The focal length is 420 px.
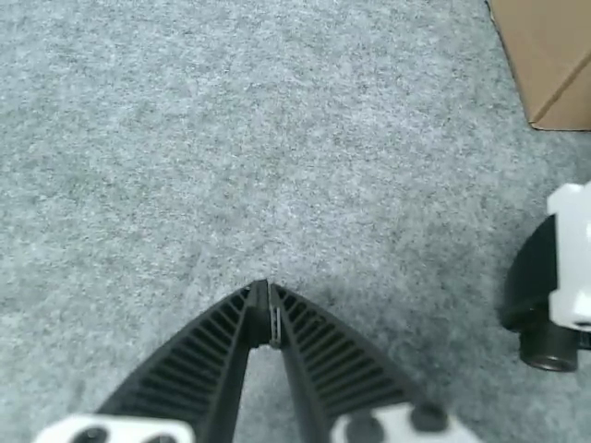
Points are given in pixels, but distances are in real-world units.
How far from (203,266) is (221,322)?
0.067 metres

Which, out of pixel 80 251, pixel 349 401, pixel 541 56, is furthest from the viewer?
pixel 541 56

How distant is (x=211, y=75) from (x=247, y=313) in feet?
0.498

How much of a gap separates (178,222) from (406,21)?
179 mm

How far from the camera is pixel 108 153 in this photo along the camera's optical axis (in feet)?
0.650

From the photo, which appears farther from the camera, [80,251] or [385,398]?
[80,251]

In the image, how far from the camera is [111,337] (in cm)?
16.1

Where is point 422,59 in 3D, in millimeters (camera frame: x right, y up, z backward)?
(72, 91, -234)

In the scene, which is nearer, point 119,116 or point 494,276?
point 494,276

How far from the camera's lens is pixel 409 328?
168 millimetres

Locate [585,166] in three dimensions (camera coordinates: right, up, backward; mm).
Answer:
(144, 27, -206)

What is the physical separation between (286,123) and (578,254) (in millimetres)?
140

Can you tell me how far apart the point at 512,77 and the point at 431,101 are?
5.1cm

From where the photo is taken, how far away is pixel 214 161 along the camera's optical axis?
198mm

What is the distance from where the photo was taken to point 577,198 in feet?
0.380

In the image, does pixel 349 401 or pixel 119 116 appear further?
pixel 119 116

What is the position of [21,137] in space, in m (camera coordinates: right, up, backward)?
(-0.131, 0.041, -0.201)

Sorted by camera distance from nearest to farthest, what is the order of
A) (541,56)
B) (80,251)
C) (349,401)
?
(349,401) < (80,251) < (541,56)

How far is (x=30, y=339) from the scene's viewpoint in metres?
0.160

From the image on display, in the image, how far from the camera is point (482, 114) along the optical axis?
0.716 ft

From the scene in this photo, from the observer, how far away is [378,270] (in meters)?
0.178

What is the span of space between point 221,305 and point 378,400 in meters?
0.051

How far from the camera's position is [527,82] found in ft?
0.704
